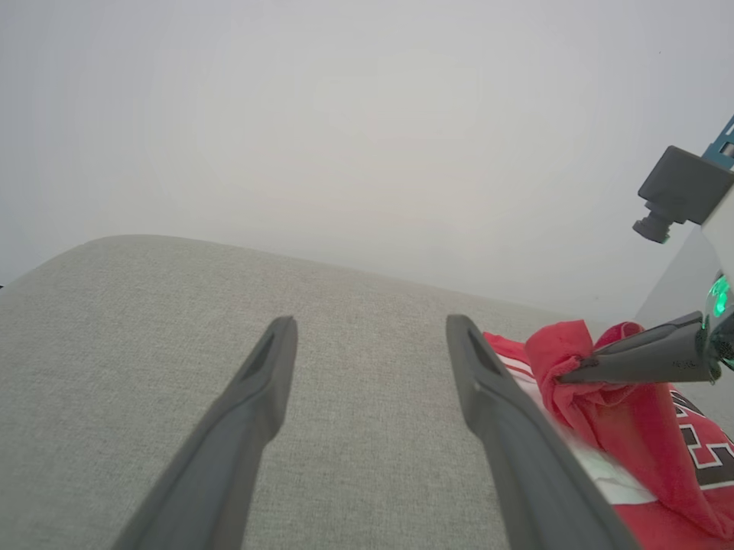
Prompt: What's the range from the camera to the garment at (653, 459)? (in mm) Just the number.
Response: 239

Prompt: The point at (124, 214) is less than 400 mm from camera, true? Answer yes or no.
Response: No

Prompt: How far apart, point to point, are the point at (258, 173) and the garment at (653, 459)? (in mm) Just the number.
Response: 661

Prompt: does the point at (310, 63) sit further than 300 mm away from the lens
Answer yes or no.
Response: Yes

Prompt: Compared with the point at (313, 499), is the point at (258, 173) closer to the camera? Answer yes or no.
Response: No

